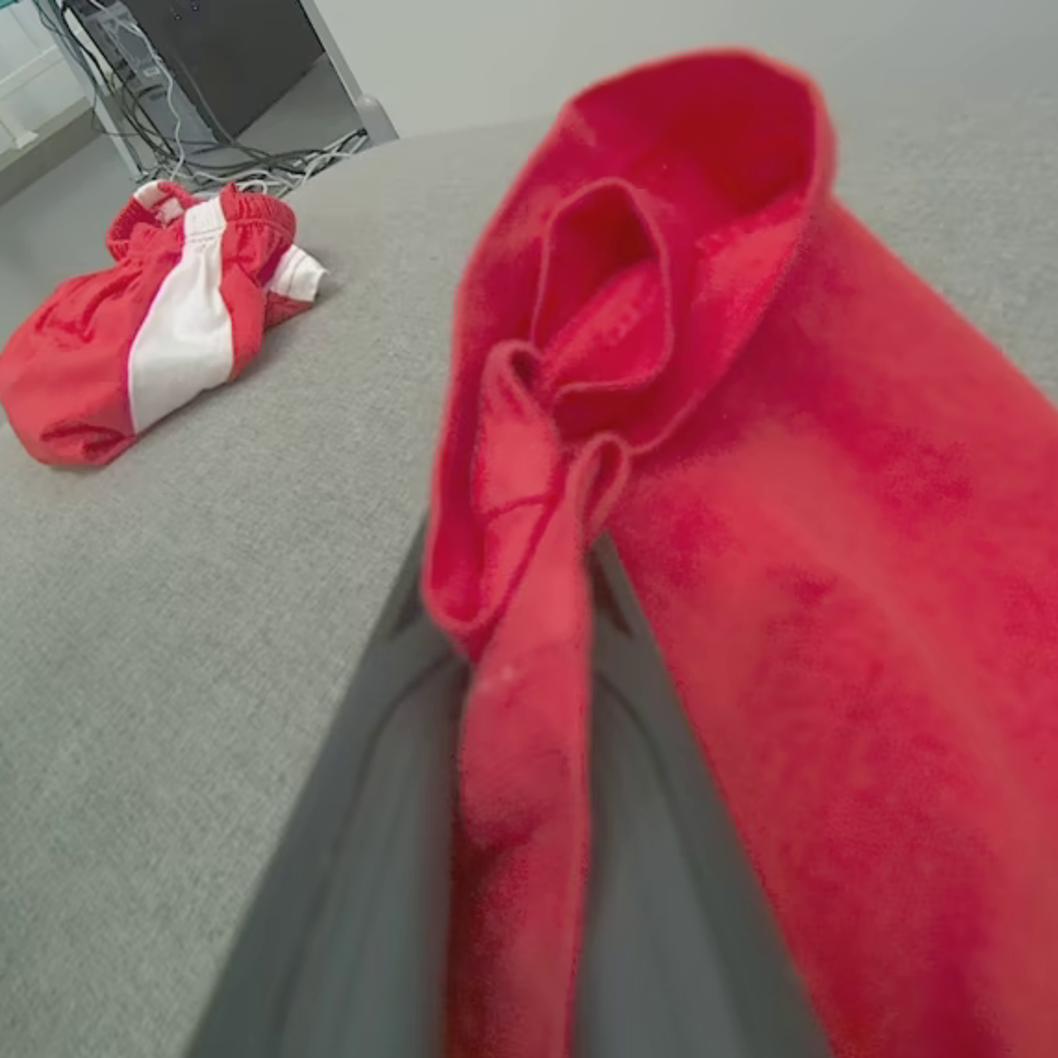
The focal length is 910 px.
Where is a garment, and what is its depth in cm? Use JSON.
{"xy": [145, 332], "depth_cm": 36.6}
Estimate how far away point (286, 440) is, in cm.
32.3
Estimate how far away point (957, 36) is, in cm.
59.6
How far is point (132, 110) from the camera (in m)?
1.859
